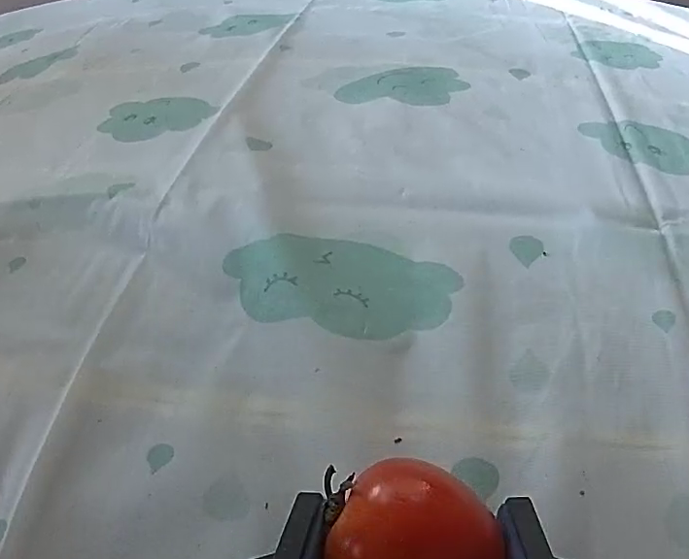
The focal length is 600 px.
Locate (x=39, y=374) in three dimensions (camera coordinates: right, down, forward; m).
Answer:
(-0.093, 0.026, 0.163)

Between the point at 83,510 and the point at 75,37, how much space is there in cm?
39.6

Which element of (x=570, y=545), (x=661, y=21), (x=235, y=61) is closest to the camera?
(x=570, y=545)

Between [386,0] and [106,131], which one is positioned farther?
[386,0]

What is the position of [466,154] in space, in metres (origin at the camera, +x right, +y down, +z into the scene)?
(0.048, -0.051, 0.234)

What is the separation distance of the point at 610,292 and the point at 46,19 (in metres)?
0.524

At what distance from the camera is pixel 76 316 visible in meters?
0.179

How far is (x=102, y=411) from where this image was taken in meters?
0.151

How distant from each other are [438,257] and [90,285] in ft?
0.380

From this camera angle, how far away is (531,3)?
1.301 feet

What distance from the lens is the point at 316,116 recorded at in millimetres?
263

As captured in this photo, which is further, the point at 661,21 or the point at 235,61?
the point at 661,21

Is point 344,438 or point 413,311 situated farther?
point 413,311

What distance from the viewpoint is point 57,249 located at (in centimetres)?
20.6

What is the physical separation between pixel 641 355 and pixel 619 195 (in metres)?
0.083

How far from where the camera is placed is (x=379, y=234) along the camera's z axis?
0.650 feet

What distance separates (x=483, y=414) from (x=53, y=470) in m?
0.113

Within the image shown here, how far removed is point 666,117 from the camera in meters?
0.264

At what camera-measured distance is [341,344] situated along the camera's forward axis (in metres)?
0.164

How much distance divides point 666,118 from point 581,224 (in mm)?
120

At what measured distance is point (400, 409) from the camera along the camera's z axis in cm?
14.7

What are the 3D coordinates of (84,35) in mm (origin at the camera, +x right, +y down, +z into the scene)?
(-202, -192, 404)

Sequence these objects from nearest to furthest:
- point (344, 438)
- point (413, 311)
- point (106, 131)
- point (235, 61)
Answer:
point (344, 438), point (413, 311), point (106, 131), point (235, 61)
